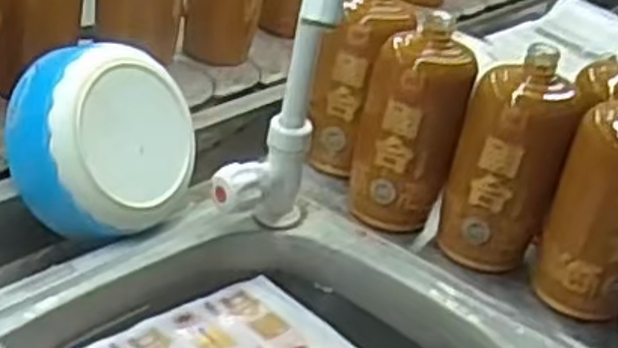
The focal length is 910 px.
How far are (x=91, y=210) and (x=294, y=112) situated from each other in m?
0.185

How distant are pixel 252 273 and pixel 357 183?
124 millimetres

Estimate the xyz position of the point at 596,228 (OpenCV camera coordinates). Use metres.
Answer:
(0.219, 0.042, 0.731)

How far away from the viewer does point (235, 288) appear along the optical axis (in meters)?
0.777

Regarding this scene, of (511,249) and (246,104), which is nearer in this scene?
(511,249)

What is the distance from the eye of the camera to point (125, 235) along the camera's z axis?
0.709m

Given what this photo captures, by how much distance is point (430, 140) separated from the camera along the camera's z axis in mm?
790

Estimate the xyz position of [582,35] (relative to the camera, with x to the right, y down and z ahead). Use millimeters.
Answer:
(389, -198, 1372)

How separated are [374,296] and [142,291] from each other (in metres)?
0.194

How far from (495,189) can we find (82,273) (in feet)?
1.095

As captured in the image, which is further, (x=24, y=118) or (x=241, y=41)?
(x=241, y=41)

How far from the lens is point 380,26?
829 millimetres

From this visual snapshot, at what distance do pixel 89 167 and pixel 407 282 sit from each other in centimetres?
27.6

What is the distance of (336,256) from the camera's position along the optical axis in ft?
2.587

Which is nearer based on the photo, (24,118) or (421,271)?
(24,118)

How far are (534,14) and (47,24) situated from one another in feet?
2.768

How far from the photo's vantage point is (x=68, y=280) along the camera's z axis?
664 millimetres

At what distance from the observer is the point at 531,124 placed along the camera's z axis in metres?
0.734

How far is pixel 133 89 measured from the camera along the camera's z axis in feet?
2.323

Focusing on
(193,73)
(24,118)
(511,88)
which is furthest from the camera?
(193,73)

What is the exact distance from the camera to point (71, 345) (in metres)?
0.664

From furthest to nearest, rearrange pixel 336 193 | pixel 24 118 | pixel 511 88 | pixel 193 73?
pixel 193 73 → pixel 336 193 → pixel 511 88 → pixel 24 118

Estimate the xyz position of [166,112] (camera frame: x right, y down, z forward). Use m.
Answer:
(-0.115, -0.050, 0.731)
